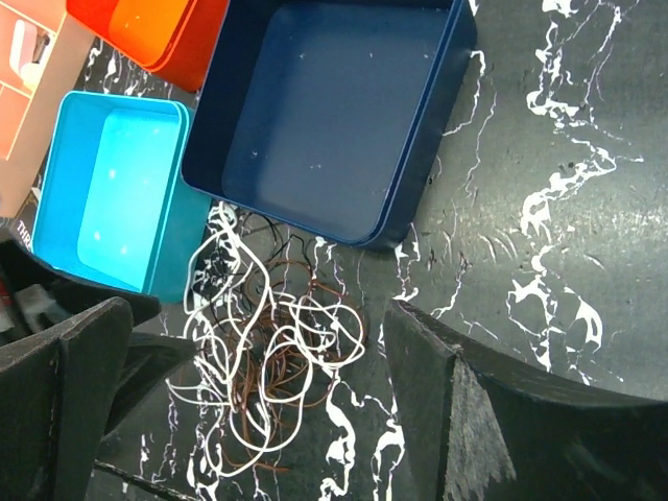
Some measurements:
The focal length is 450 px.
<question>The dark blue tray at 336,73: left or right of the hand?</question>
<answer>right</answer>
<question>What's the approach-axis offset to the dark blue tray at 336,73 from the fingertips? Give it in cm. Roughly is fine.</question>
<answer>27 cm ahead.</answer>
